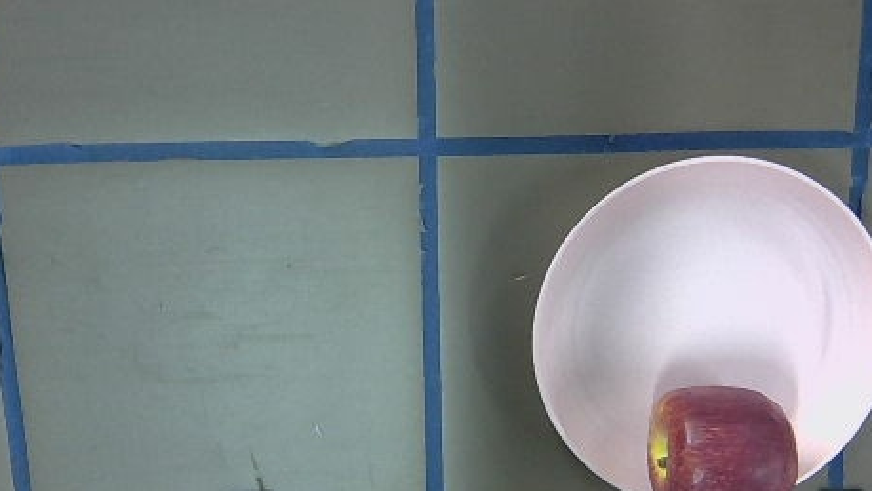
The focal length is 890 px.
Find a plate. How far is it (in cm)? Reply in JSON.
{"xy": [722, 271], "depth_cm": 49.1}
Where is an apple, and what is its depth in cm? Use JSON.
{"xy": [722, 444], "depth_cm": 43.9}
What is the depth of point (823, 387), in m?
0.500
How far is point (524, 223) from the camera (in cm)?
48.8
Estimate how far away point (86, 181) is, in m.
0.476
